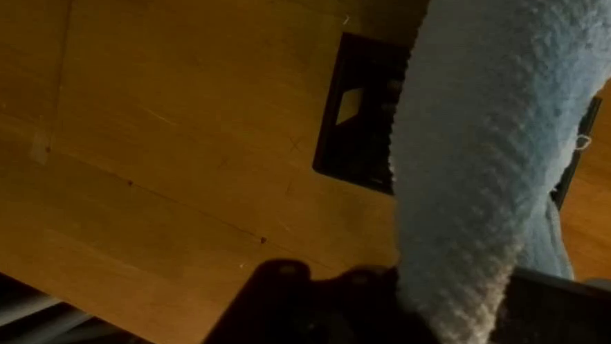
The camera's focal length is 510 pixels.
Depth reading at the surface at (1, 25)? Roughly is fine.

Roughly 490 mm

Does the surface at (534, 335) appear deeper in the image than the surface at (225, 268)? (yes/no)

No

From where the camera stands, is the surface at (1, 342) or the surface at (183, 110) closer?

The surface at (183, 110)

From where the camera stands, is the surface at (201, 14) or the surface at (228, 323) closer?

The surface at (228, 323)

